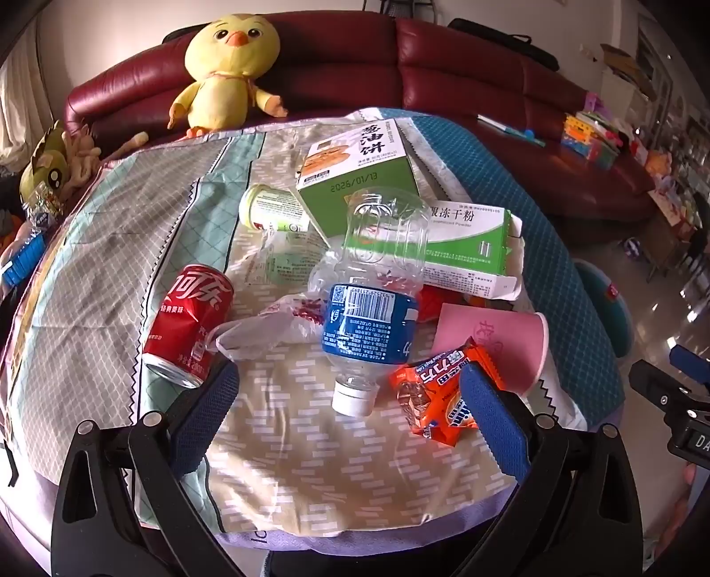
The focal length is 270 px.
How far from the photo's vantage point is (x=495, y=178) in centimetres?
39.4

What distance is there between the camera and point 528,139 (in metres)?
0.849

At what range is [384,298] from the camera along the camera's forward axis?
0.164 meters

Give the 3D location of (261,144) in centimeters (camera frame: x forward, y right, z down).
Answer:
(48.3, -17.3, -29.4)

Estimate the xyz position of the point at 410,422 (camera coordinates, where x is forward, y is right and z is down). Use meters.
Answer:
(0.167, 0.044, 0.091)

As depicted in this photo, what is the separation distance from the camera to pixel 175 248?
0.932 feet

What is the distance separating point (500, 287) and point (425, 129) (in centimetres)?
47.2

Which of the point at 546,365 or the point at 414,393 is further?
the point at 546,365

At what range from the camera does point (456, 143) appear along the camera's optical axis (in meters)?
0.471

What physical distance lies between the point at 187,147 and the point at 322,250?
0.499 m

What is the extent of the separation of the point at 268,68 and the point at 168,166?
0.567 metres

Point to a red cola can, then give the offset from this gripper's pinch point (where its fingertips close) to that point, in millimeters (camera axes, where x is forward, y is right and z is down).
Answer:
(189, 324), offset (48, -117, -8)

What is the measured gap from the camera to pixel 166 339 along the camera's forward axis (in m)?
0.166

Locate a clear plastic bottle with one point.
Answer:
(373, 284)

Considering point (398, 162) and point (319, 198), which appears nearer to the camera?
point (398, 162)

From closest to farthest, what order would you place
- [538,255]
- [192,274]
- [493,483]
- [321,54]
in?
[493,483], [192,274], [538,255], [321,54]

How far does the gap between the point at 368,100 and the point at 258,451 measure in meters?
1.137

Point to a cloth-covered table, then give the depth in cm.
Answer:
(111, 275), 26.8 cm

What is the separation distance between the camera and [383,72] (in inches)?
33.76

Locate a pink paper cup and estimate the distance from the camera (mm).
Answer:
[497, 337], 168 mm

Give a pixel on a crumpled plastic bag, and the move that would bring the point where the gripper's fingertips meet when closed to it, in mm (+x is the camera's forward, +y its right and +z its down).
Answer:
[262,333], offset (63, -62, -2)

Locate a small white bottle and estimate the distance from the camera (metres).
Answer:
(271, 209), 0.275 metres

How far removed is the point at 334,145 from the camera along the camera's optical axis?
0.794 ft
